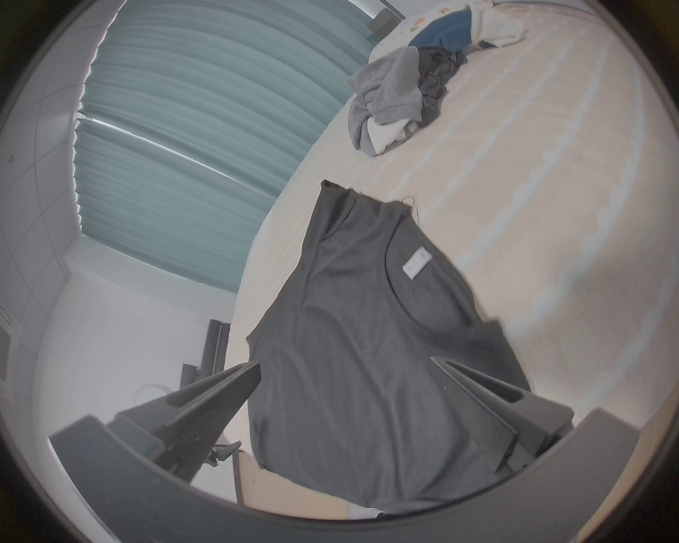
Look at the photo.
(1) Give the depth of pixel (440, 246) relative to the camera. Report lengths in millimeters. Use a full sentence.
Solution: From where the picture was taken, pixel (440, 246) is about 178 mm away.
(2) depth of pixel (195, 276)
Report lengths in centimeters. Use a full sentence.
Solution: The camera sees pixel (195, 276) at a depth of 206.0 cm.
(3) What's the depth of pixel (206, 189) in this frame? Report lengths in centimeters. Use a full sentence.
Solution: In this image, the depth of pixel (206, 189) is roughly 135.0 cm.
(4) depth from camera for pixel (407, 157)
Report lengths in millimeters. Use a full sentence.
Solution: The distance from the camera to pixel (407, 157) is 262 mm.
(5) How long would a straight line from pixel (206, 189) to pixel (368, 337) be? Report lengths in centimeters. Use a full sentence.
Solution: The segment joining pixel (206, 189) and pixel (368, 337) has a length of 186.7 cm.
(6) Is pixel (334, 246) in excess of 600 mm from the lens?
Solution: no
